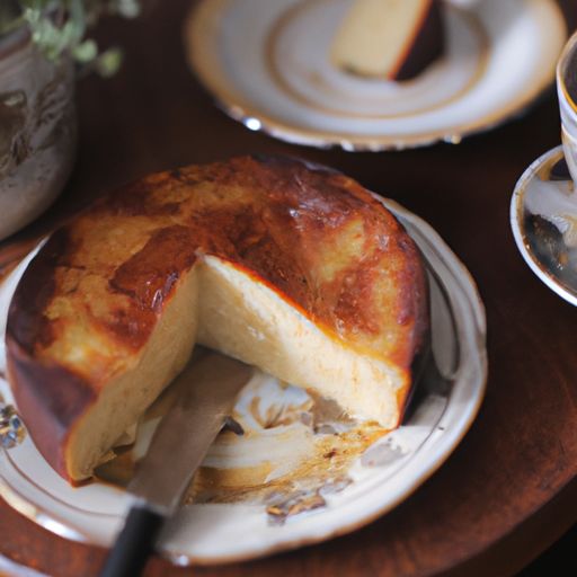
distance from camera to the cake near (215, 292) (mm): 546
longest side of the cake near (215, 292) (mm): 175
